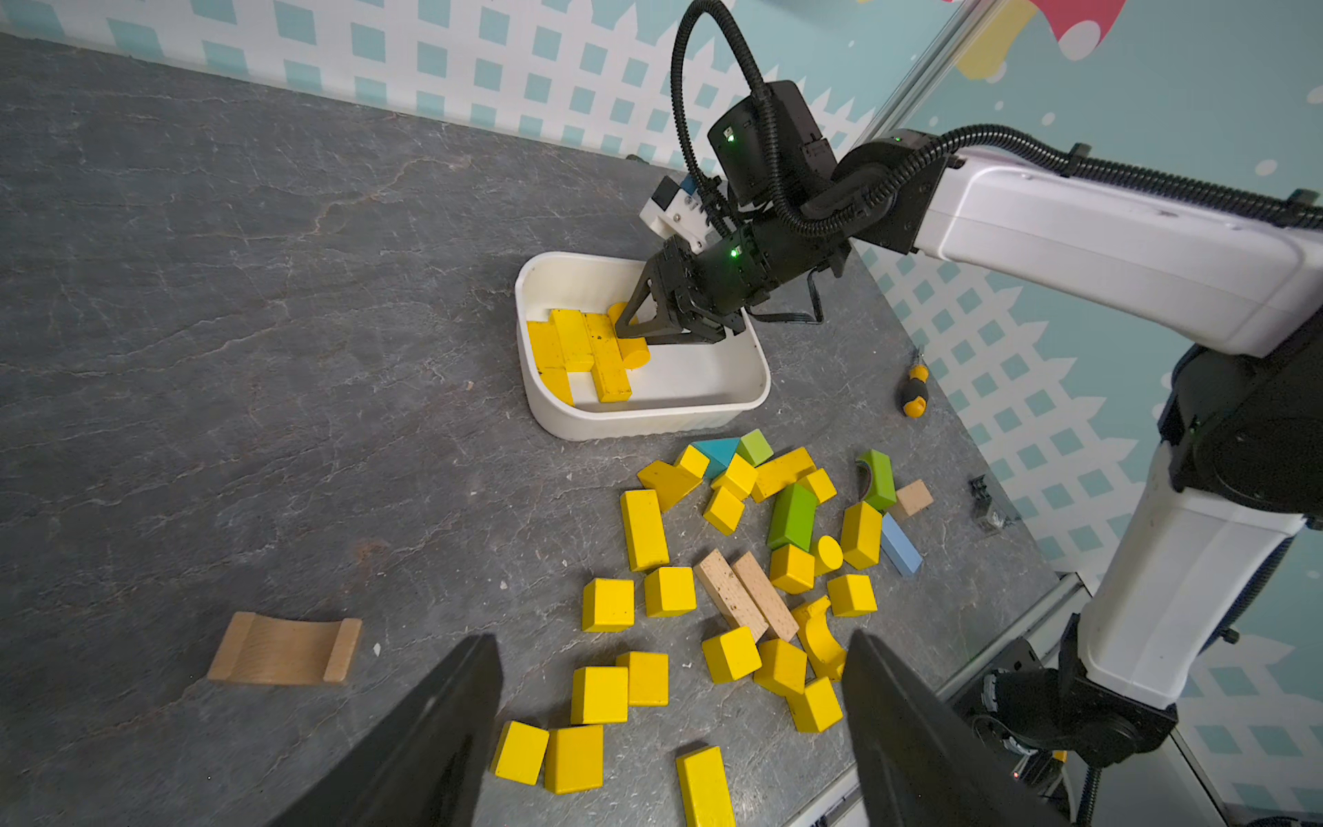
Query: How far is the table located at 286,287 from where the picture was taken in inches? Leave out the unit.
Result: 14.3
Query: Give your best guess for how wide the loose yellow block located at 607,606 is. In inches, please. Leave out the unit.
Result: 1.5
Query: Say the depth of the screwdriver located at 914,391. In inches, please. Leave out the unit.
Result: 26.3
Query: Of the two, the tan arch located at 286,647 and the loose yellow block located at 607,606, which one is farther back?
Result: loose yellow block
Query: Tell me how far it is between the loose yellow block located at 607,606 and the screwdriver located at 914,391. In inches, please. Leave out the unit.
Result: 21.6
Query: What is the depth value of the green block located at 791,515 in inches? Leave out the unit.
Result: 17.5
